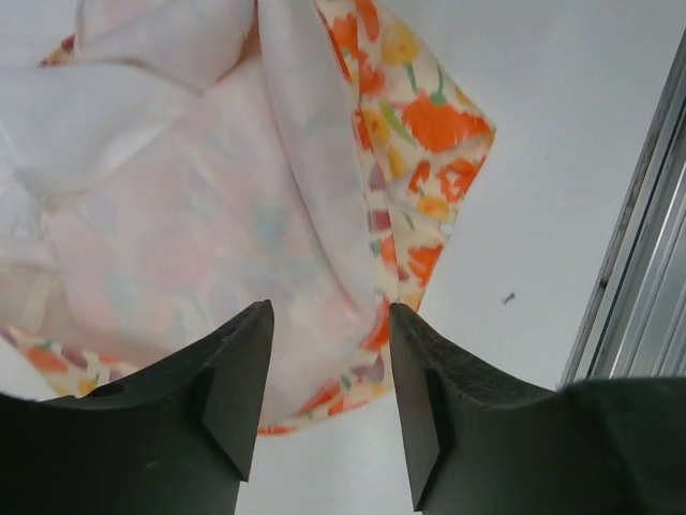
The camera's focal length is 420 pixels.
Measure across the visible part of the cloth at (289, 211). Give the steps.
Physical span: about 26.5 cm
Endpoints: (43, 164), (446, 241)
Apparent span = sqrt((446 - 43)^2 + (241 - 164)^2) = 410 px
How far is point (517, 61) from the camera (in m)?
0.316
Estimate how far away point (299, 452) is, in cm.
33.2
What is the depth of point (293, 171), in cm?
25.8
